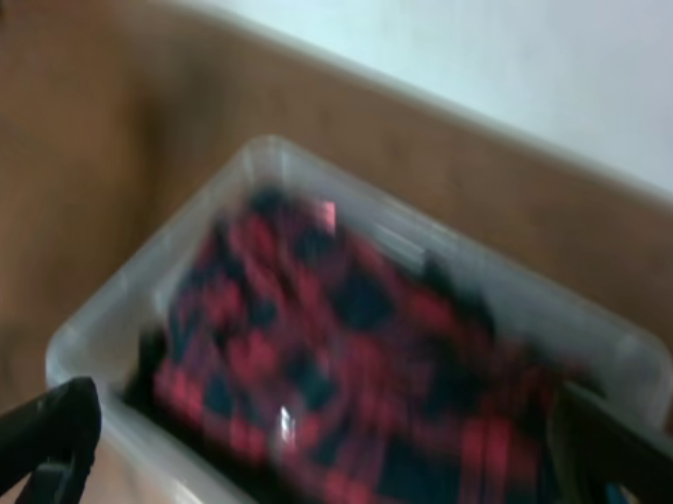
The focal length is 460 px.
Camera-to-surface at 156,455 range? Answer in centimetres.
The surface at 156,455 sits about 33 centimetres away.

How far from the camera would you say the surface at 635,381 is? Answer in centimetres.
Maybe 34 centimetres.

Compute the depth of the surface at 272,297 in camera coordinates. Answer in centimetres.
I'd estimate 35 centimetres.

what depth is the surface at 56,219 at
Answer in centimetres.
The camera is 56 centimetres from the surface at 56,219.

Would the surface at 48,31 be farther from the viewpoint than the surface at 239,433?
yes

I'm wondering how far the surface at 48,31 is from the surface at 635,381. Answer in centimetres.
Somewhere around 94 centimetres.

